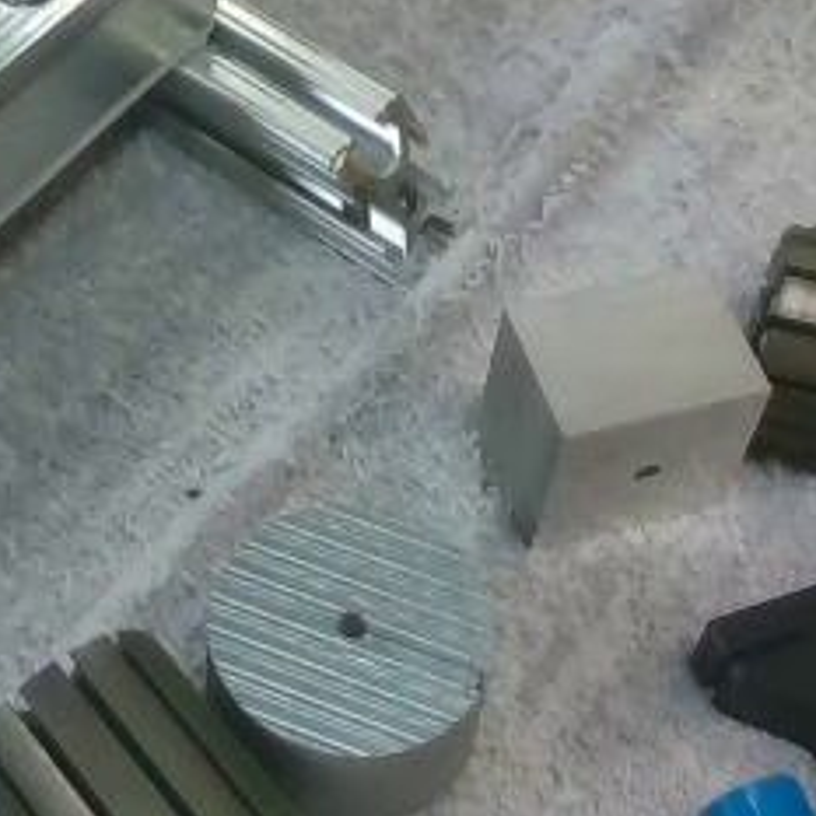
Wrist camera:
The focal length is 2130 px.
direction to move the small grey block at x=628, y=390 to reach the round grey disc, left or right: left
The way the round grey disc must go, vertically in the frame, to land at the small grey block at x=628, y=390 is up.
